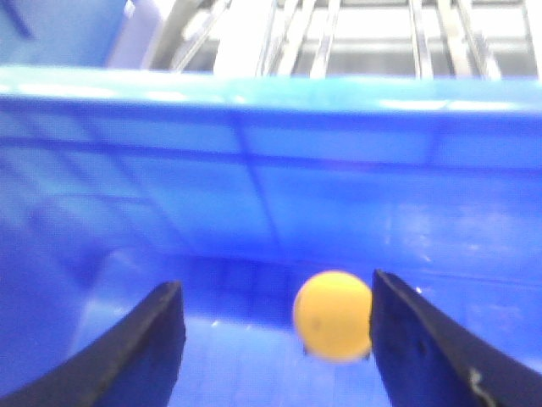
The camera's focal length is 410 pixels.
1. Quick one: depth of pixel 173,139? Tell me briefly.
Roughly 16.2 cm from the viewpoint.
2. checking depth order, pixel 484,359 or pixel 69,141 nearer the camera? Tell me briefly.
Pixel 484,359, I think.
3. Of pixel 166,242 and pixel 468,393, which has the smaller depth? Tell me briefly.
The nearer one is pixel 468,393.
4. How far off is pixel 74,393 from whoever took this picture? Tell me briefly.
About 6.6 cm.
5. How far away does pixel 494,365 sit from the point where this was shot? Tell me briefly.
7.1 cm, roughly.
